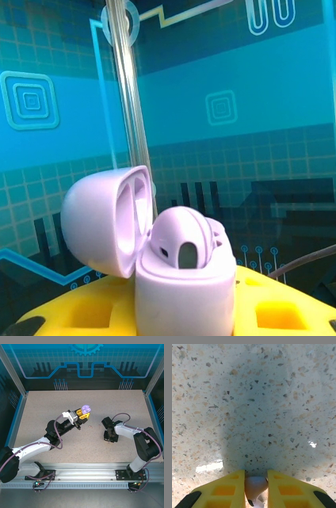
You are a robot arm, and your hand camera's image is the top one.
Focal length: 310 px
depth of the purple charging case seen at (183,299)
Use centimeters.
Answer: 5.2cm
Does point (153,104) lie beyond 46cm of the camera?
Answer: Yes
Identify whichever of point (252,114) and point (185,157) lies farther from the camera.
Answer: Point (185,157)
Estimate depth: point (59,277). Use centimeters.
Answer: 66.4cm
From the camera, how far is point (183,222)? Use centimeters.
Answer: 6.1cm
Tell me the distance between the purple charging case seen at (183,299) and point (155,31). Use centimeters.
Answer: 83.2cm
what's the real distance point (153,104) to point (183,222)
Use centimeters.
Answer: 79.1cm
